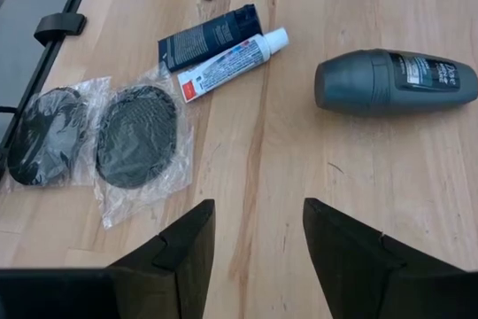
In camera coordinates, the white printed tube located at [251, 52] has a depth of 24.0cm.
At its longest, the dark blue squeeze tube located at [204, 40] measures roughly 10.0cm.
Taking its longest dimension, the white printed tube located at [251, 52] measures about 10.2cm.
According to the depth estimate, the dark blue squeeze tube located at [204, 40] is 25.5cm from the camera.
